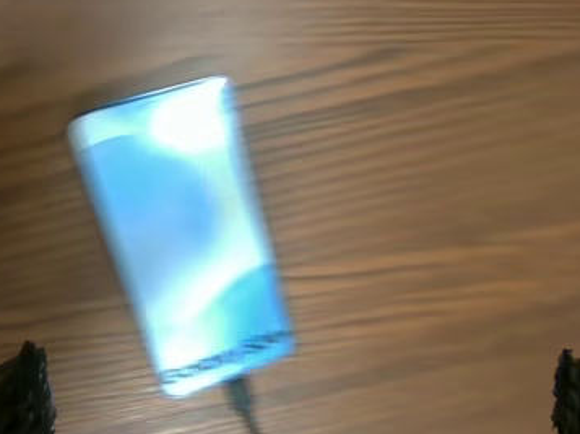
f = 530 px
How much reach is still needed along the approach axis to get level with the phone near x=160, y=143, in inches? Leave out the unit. 6.7
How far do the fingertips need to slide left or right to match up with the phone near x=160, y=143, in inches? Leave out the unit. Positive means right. -2.7
